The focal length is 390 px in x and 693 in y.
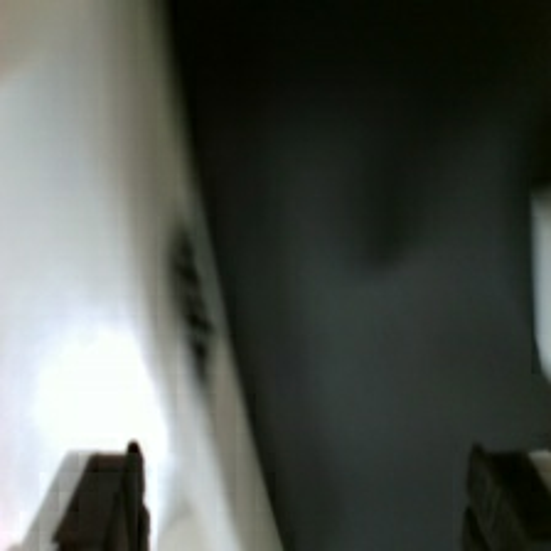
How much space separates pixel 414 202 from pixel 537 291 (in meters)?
0.044

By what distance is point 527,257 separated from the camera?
4.60 inches

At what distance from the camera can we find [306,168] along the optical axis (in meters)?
0.107

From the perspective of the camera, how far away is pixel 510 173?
0.362 feet

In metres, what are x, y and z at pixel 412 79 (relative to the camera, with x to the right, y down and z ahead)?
(0.035, -0.029, 0.103)

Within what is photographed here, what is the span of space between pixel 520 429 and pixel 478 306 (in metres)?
0.033

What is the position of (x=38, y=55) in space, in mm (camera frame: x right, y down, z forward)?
(-59, -30, 95)

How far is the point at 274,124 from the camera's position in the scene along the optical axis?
10.4cm

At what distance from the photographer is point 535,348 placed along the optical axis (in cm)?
12.4

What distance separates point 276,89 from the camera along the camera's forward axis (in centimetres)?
10.2

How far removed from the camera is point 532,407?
12.9 centimetres

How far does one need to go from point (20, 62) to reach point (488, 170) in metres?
0.123

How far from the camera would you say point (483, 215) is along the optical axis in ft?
0.370

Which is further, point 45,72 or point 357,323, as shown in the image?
point 357,323

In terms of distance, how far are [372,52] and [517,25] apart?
0.125 ft

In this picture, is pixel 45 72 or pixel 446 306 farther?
pixel 446 306

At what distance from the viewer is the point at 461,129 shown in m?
0.107

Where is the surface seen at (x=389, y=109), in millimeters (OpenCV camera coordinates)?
(30, -24, 105)

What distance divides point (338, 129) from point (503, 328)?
0.212 feet

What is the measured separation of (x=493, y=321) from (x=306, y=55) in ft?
0.244
